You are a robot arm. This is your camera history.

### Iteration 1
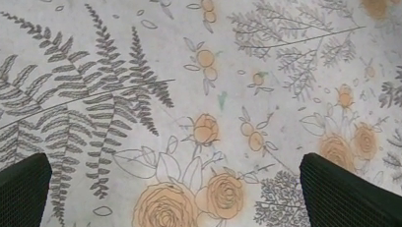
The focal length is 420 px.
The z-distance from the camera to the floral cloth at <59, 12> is 20.9 cm.
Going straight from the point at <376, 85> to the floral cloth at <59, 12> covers 26.7 cm.

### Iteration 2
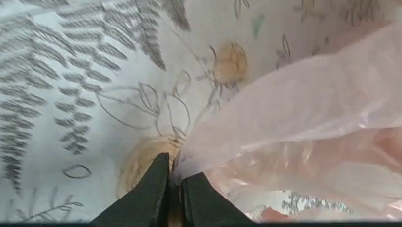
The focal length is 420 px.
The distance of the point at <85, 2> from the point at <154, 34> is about 2.8 cm.

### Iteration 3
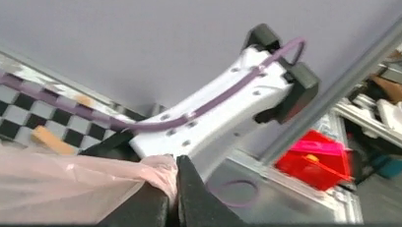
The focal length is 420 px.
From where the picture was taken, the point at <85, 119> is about 80.5 cm away.
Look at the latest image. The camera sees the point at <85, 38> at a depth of 88.9 cm.
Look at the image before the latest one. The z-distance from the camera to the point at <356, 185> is 18.1 cm.
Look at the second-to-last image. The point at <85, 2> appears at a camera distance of 14.3 cm.
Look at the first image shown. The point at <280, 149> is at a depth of 28.0 cm.
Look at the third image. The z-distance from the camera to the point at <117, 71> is 93.7 cm.
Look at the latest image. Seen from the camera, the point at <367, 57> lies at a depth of 82.6 cm.
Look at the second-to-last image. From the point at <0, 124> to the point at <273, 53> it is 11.9 cm.
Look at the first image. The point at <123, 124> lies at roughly 21.8 cm from the camera.
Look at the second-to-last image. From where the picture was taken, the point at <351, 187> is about 18.2 cm away.
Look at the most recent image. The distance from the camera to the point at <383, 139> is 151.2 cm.
